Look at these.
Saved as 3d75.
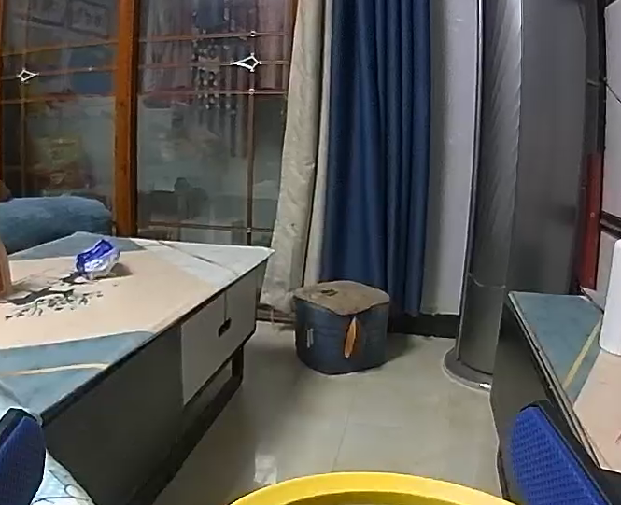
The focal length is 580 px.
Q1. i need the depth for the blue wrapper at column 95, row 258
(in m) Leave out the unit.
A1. 1.33

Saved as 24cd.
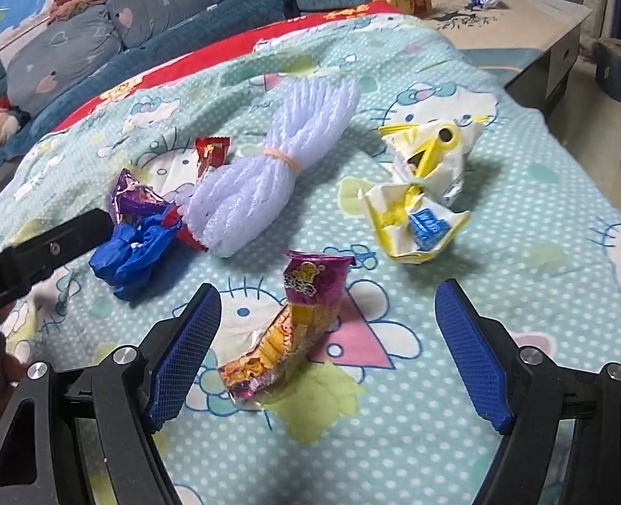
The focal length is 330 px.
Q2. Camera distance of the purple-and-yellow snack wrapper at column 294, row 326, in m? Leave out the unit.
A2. 0.14

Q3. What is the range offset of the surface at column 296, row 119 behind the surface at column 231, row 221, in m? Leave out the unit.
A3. 0.04

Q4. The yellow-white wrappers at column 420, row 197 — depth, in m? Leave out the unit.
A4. 0.15

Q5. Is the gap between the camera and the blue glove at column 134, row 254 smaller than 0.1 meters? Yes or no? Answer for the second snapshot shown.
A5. No

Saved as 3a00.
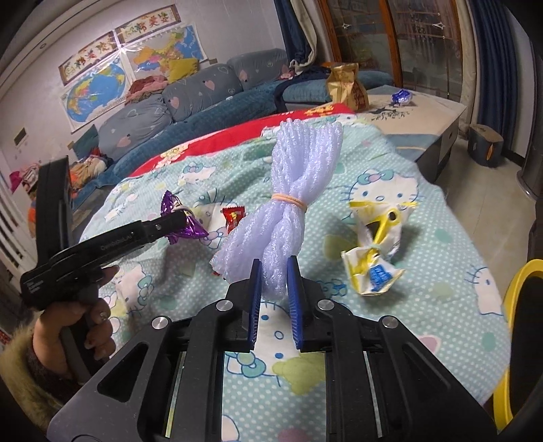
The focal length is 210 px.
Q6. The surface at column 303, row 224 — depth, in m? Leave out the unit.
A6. 0.14

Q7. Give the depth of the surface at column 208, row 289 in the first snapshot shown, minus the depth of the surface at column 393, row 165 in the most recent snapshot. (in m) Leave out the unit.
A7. 1.04

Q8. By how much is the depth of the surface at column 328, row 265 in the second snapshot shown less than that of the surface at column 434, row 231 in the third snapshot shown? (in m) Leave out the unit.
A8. 0.03

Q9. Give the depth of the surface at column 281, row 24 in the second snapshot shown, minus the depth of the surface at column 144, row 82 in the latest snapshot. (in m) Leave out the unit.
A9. -1.36

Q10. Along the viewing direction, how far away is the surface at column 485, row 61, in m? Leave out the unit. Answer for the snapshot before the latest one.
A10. 0.56

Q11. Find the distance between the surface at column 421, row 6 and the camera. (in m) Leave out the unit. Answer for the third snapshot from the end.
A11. 1.94

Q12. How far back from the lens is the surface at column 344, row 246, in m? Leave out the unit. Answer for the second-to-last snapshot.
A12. 0.18

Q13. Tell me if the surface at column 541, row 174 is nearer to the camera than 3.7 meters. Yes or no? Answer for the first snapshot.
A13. Yes

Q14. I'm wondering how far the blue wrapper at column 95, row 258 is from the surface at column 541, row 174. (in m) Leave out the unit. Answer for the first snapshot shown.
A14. 1.32

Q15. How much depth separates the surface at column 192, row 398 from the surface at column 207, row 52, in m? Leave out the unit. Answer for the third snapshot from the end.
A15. 1.18

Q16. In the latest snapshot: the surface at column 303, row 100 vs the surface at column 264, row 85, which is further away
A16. surface at column 264, row 85

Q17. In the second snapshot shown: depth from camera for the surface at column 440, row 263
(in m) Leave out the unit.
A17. 0.16

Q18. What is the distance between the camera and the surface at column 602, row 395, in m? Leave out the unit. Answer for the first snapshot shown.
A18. 0.75

